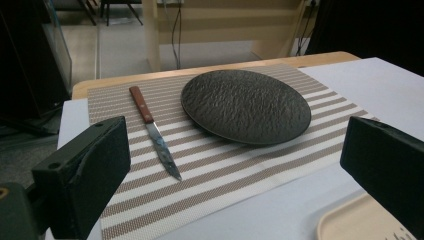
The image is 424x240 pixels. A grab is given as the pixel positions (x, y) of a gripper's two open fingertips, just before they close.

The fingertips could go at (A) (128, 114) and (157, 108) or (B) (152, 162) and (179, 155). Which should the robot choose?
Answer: A

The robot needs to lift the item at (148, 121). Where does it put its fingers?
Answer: [[137, 125], [160, 119]]

